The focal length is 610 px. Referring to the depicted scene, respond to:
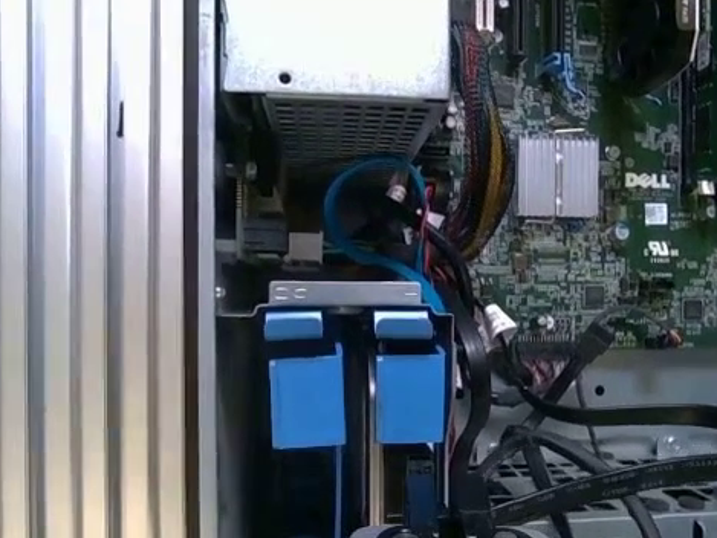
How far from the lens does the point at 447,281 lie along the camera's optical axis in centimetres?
23.8

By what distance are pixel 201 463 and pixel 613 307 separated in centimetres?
24.2

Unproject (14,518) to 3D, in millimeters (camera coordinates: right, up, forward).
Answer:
(-177, -129, 311)

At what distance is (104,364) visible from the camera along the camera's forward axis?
320 millimetres

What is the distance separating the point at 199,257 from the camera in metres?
0.16

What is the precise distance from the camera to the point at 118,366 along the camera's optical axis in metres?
0.32

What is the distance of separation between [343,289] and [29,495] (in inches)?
9.55

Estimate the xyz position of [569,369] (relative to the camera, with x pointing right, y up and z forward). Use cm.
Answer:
(10.8, -5.1, 30.1)

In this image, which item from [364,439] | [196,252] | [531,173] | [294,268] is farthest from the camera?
[531,173]

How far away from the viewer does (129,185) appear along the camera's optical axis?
1.072ft

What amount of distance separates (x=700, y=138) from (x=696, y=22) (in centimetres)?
7.7

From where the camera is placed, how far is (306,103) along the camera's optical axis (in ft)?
0.57

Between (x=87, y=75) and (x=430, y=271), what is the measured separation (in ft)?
0.72

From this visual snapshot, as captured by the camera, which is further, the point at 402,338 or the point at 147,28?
the point at 147,28

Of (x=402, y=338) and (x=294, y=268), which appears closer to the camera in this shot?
(x=402, y=338)

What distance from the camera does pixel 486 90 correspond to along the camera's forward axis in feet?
0.79

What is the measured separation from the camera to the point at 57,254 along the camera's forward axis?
32.1 centimetres
